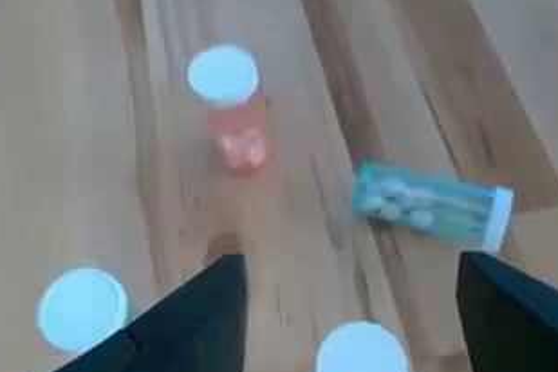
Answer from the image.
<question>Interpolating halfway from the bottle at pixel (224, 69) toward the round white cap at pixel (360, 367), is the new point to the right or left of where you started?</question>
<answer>right</answer>
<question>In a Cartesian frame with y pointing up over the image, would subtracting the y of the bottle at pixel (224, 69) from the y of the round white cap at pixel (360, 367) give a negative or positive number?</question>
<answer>negative</answer>
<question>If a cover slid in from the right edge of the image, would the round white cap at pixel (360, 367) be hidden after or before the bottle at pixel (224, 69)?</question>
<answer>before</answer>
